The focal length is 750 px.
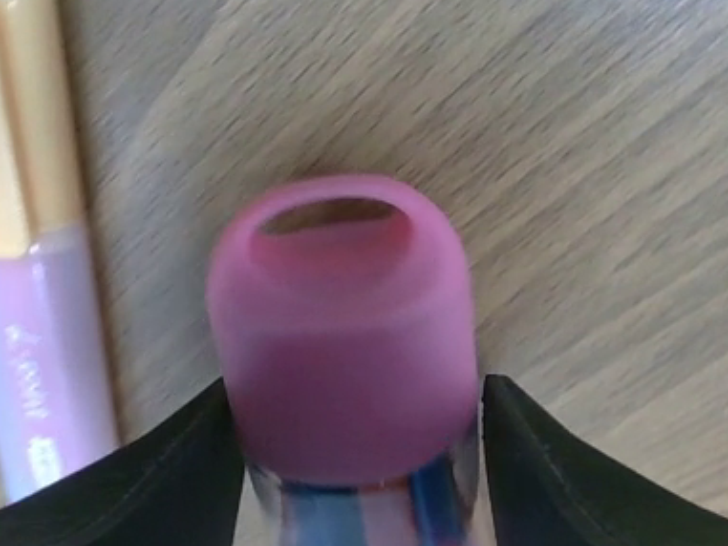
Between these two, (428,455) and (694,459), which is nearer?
(428,455)

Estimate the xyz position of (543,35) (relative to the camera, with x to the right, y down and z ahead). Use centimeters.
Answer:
(3.0, -4.0, 12.4)

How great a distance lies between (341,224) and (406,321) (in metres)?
0.030

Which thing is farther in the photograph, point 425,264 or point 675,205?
point 675,205

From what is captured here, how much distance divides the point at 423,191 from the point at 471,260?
0.055ft

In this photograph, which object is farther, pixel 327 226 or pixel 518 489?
pixel 327 226

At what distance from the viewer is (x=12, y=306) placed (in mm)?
134

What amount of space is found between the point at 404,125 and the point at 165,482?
7.2 centimetres

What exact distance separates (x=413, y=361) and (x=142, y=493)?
42 millimetres

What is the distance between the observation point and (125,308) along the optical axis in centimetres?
15.1

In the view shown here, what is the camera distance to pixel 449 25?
12.4 cm

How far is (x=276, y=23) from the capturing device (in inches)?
4.94

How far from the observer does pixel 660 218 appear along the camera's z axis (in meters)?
0.138

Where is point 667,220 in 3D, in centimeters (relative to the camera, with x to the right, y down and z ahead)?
(5.7, -1.0, 13.8)

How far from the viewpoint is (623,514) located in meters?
0.077

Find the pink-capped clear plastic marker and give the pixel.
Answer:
(344, 308)

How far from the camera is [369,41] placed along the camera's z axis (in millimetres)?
126

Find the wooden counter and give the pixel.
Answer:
[694,117]

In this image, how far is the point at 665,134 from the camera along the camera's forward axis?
131mm
